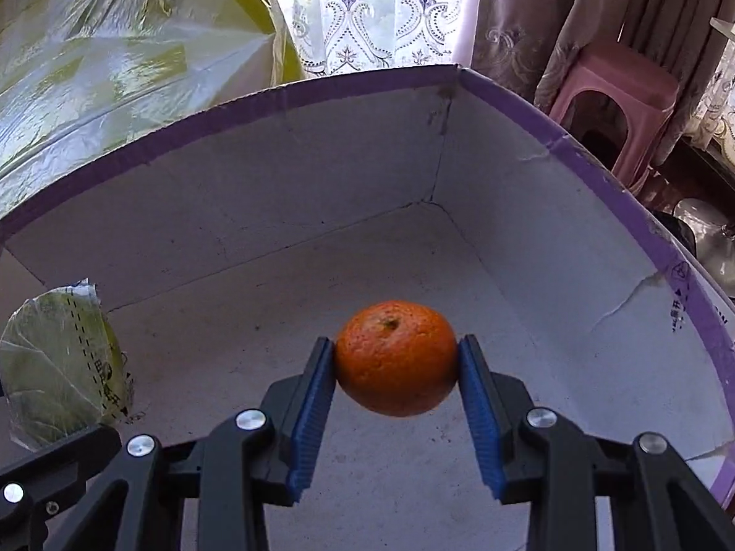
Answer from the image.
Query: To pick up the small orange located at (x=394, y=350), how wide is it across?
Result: 1.5 inches
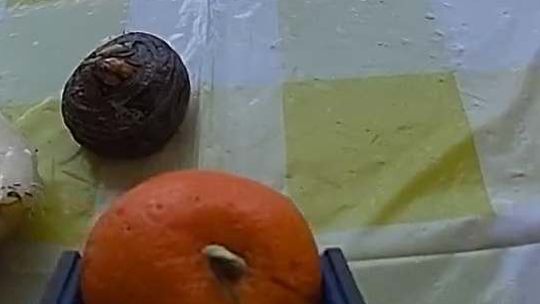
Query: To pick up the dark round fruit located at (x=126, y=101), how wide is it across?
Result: 1.5 inches
